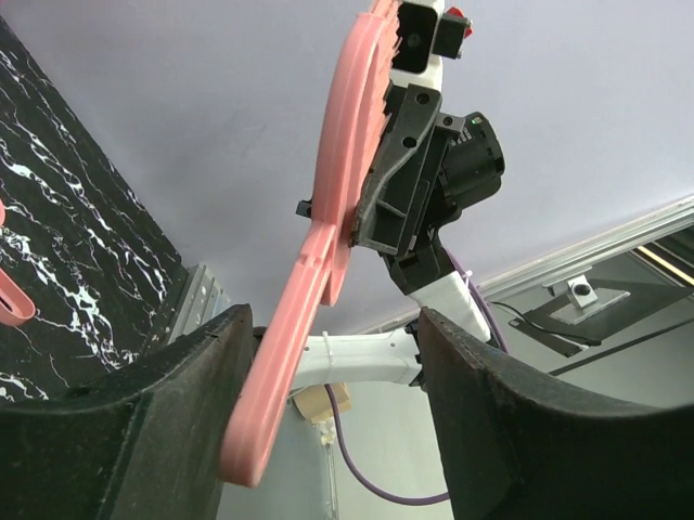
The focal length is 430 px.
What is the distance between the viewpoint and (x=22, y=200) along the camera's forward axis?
0.437 metres

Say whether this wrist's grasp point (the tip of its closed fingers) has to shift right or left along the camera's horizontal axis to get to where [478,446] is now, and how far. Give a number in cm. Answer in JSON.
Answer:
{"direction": "right", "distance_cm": 3.1}

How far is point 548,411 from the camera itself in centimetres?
6.1

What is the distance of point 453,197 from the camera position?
35.8 centimetres

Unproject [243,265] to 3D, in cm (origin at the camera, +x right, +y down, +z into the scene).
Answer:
(-17.5, 0.4, 78.1)

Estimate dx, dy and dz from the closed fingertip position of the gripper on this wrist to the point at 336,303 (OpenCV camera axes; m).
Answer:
(-0.003, 0.062, 0.701)

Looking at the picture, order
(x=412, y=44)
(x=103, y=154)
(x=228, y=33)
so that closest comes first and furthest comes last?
(x=412, y=44)
(x=228, y=33)
(x=103, y=154)

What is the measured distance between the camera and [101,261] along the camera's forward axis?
518 mm

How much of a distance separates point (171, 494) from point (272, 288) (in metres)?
0.740

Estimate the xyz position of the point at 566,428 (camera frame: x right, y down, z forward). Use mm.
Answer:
(30, 22, 56)

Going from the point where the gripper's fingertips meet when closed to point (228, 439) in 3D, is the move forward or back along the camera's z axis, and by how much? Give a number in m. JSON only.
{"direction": "back", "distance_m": 0.057}

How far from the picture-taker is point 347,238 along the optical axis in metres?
0.177

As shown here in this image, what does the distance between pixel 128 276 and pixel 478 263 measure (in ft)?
1.988

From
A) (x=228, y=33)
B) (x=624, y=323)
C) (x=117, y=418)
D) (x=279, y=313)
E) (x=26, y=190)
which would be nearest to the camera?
(x=117, y=418)

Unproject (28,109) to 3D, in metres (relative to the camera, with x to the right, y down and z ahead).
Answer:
(-0.375, -0.186, 0.506)

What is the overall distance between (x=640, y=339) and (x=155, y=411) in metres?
2.498

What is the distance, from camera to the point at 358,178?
0.165m

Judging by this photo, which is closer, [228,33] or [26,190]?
[26,190]

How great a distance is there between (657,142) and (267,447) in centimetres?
86.0

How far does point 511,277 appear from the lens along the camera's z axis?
823 millimetres

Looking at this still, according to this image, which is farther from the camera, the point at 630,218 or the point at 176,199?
the point at 630,218

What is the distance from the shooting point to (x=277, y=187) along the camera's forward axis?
0.702 m

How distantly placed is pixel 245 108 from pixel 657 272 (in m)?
2.525

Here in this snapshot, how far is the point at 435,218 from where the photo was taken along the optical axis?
0.374 meters

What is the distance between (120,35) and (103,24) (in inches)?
0.94

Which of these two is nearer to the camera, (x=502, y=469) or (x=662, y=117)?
(x=502, y=469)

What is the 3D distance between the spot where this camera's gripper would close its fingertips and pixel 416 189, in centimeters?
13.9
